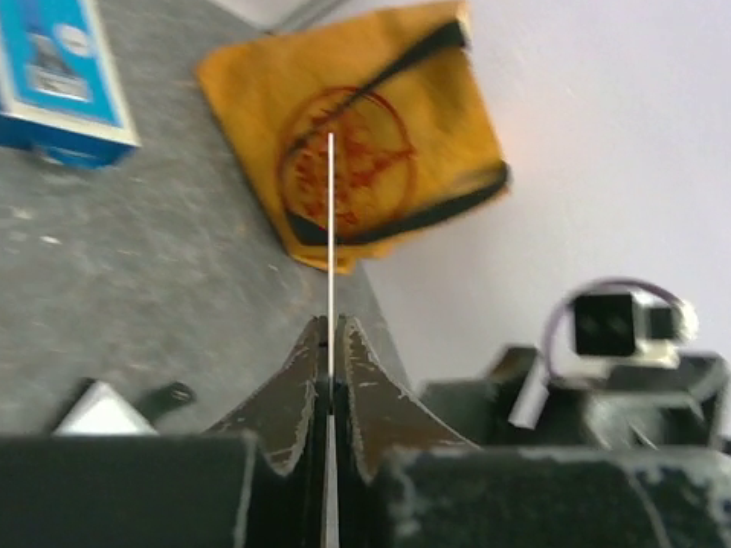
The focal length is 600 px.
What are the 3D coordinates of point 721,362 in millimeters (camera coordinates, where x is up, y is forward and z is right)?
(-43, 297, 172)

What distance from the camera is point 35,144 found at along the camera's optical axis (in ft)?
1.31

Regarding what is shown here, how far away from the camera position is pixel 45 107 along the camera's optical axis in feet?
1.31

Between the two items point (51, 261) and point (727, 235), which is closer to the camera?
point (51, 261)

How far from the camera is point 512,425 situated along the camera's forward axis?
0.33 m

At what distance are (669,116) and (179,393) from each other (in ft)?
2.15

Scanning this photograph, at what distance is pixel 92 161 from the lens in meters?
0.44

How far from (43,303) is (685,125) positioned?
0.72m

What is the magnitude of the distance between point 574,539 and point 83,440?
0.03 meters

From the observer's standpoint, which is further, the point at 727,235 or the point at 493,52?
the point at 493,52

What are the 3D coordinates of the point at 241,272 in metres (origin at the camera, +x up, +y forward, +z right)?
(0.002, 0.586, -0.122)

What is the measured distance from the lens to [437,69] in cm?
54.7

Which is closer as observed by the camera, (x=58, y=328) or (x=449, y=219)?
(x=58, y=328)

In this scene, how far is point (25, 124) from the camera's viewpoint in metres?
0.38

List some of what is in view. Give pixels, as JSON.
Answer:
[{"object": "credit card", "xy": [331, 232]}]

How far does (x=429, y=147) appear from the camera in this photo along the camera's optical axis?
56.9 cm

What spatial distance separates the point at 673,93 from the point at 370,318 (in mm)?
469

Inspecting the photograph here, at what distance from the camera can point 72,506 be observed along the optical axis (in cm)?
3.1
